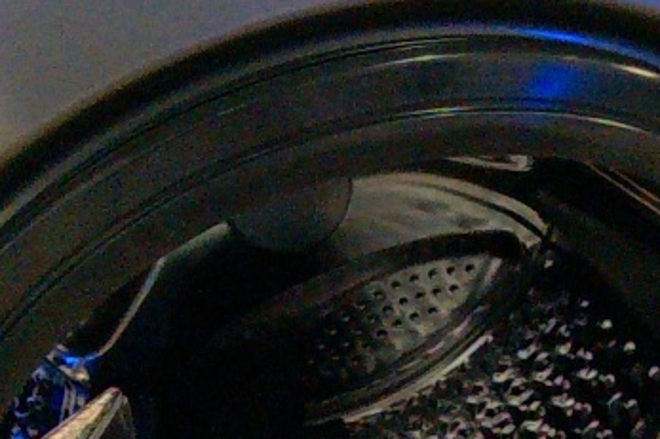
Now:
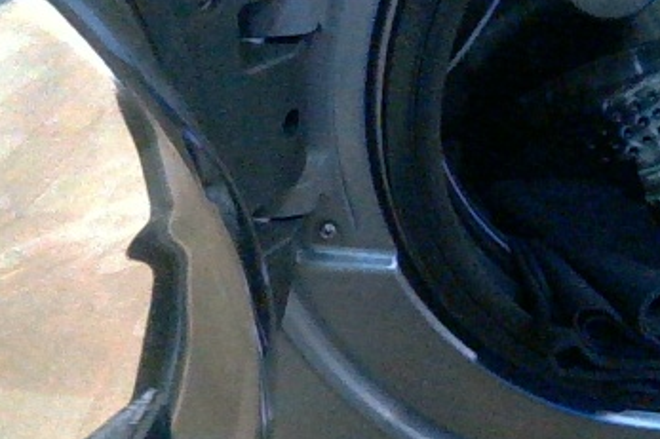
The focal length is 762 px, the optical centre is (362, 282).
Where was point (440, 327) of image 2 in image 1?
out of view
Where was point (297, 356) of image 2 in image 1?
out of view
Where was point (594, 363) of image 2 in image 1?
out of view
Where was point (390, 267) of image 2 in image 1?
out of view
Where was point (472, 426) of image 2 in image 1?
out of view
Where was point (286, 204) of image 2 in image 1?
out of view
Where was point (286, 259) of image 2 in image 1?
out of view
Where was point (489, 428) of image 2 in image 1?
out of view
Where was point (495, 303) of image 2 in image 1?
out of view
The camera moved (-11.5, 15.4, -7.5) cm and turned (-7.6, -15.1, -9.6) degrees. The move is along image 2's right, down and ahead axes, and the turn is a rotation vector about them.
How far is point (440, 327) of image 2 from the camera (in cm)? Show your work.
Match in image 1: out of view, so can't triangulate
Depth by eye ≈ 43.1 cm
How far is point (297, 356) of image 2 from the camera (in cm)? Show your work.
Match in image 1: out of view, so can't triangulate
Depth by eye ≈ 43.6 cm
